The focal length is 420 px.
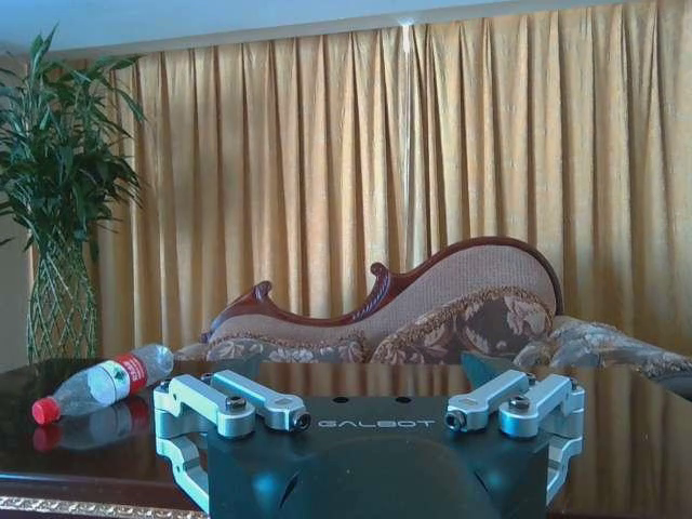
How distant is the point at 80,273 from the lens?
2149mm

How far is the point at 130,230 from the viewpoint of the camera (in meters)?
2.75

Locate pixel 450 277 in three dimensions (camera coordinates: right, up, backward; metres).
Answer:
(0.492, -0.068, -1.904)

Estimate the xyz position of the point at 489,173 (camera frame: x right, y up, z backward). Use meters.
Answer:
(0.863, 0.517, -2.456)

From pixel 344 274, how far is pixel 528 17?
1822 millimetres

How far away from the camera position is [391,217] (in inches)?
98.46

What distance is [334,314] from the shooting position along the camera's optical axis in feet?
8.42

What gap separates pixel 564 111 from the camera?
7.830 feet

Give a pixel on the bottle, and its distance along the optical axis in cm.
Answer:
[103, 384], 61.8 cm

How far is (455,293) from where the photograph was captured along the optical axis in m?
1.86

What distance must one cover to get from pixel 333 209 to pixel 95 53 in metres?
1.74

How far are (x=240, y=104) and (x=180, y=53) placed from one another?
532 mm

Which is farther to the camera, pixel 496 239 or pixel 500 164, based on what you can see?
pixel 500 164

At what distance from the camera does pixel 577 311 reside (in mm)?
2373

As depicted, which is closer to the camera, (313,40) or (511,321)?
(511,321)

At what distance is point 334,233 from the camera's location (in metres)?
2.56

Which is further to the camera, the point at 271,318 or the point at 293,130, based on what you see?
the point at 293,130

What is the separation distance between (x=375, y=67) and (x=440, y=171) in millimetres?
729
